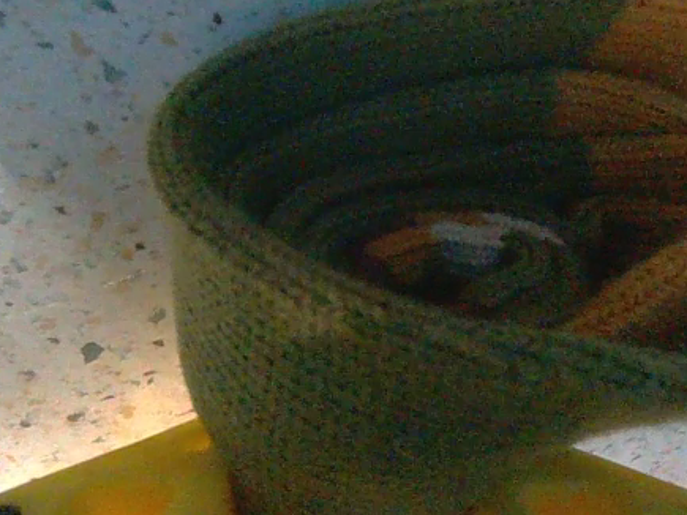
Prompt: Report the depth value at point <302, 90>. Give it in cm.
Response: It's 7.3 cm away.

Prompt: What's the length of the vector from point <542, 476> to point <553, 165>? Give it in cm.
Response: They're about 3.9 cm apart.

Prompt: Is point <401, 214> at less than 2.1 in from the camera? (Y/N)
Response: N.

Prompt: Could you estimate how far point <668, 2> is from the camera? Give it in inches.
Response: 2.8 in.

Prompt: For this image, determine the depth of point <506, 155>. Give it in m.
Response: I'd say 0.080 m.

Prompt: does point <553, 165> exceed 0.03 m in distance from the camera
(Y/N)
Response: Y.

